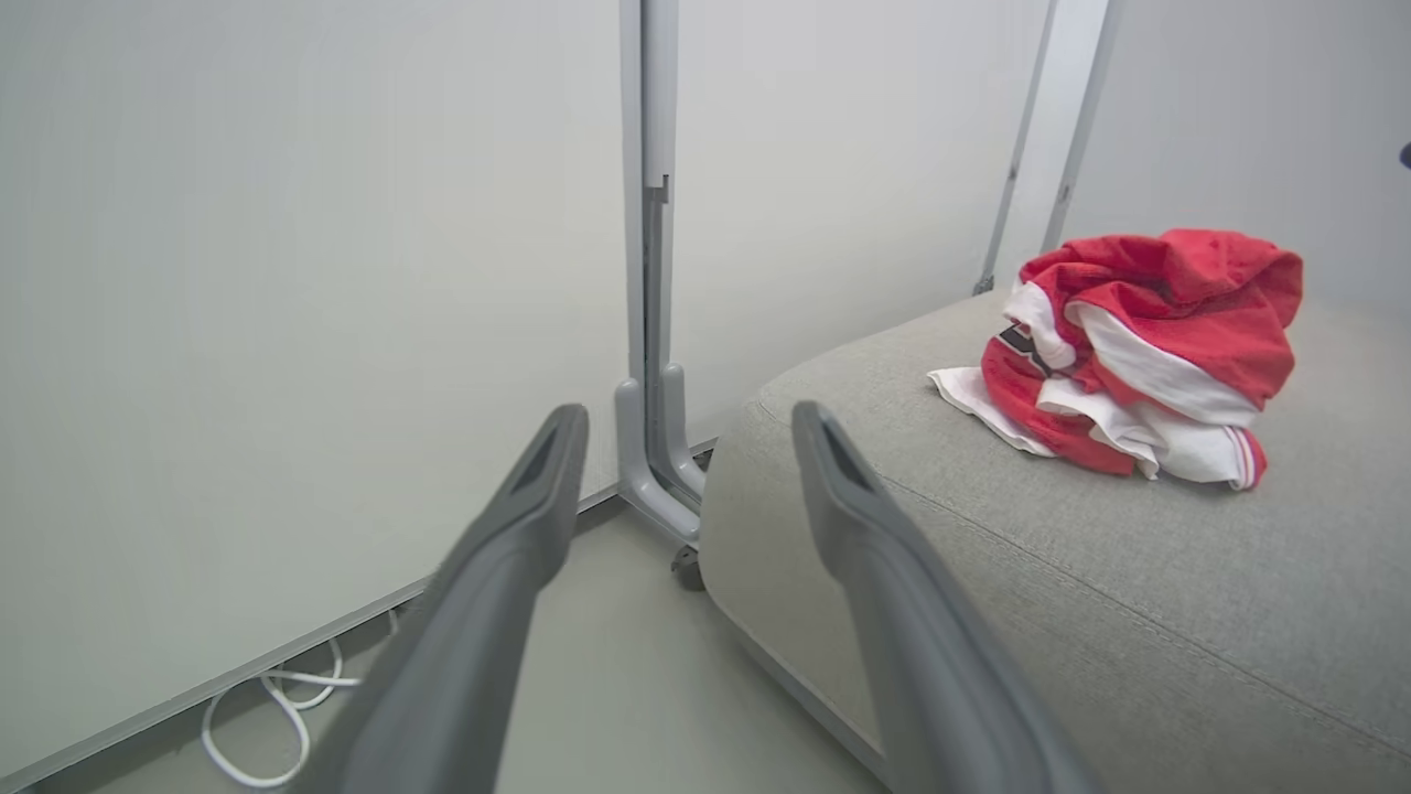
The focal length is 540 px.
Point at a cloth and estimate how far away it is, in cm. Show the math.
Position in the image: (1129, 376)
Edges: (1099, 470), (1127, 236)
Size in pixels = √((1127 − 1099)² + (470 − 236)²) = 236 px
Physical size ≈ 16.4 cm
Depth = focal length × physical size ÷ size in pixels = 540 × 16.4 ÷ 236 = 37.5 cm
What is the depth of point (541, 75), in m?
0.53
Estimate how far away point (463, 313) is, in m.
0.56
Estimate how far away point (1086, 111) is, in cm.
122.7
